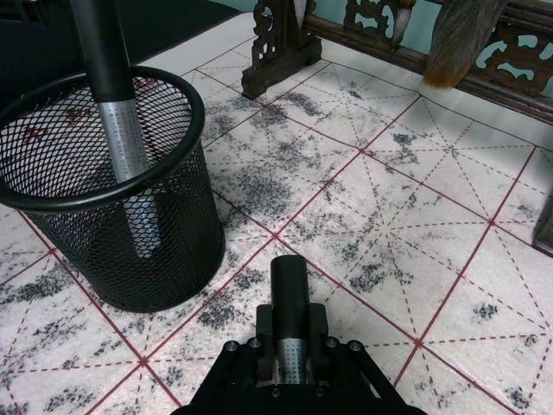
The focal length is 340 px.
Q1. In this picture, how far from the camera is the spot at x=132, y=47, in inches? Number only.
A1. 14.9

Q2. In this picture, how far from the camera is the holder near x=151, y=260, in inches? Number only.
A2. 6.1

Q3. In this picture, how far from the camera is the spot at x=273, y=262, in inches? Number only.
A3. 6.8

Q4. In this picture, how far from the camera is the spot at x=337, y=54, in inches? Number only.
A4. 14.1

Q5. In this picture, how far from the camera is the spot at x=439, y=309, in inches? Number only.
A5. 7.3

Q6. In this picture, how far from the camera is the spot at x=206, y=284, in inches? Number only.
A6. 7.8

